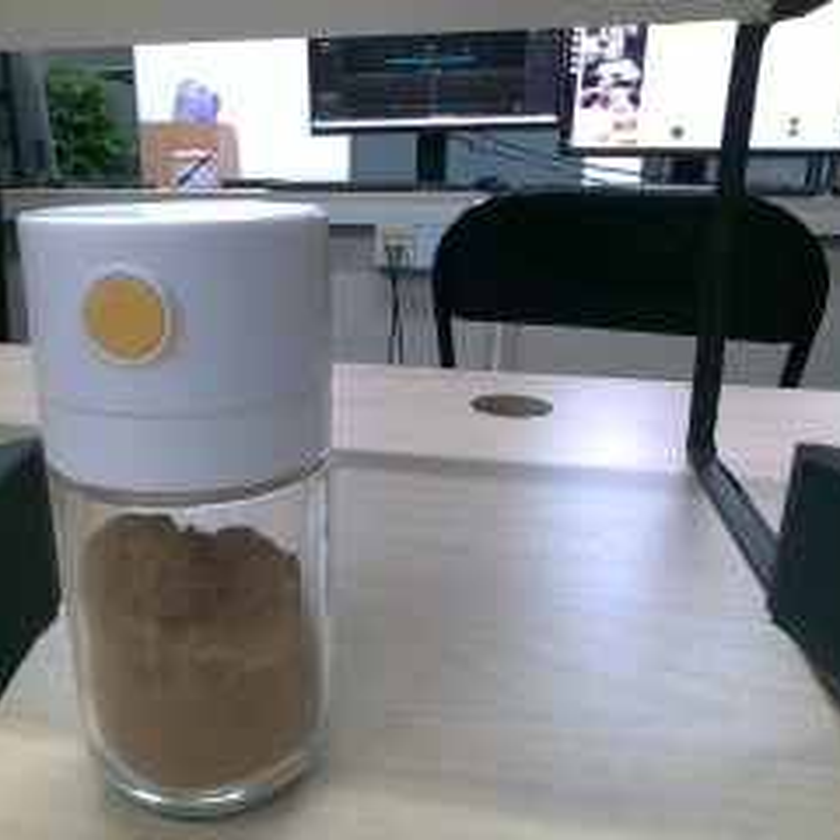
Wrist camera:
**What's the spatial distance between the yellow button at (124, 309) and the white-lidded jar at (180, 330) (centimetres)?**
1.0 cm

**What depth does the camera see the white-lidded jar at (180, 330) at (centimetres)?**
12.8 cm

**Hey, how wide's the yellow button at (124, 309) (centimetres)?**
1.4 cm

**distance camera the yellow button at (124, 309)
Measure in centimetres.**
12.6 cm

